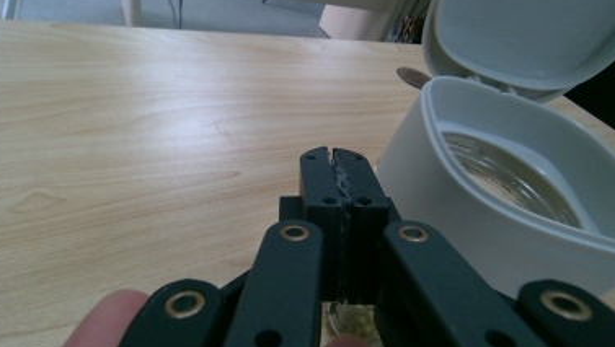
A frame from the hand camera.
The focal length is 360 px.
Depth-wise, which is further back, the spot at [123, 209] or the spot at [25, 321]? Answer in JSON. -> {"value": "spot at [123, 209]"}
Work out how far the spot at [578, 114] is from the camera's viewpoint. (in mm) Answer in JSON. -> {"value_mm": 469}
Taking 300 mm as the threshold, is the spot at [4, 101] beyond it from the camera? Answer in JSON. -> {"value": false}
Work out how far the spot at [4, 101] is from the spot at [123, 209]. (in mm) Answer in JSON. -> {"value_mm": 107}
Which is closer: the spot at [248, 224], the spot at [273, 15]? Answer in JSON. -> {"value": "spot at [248, 224]"}
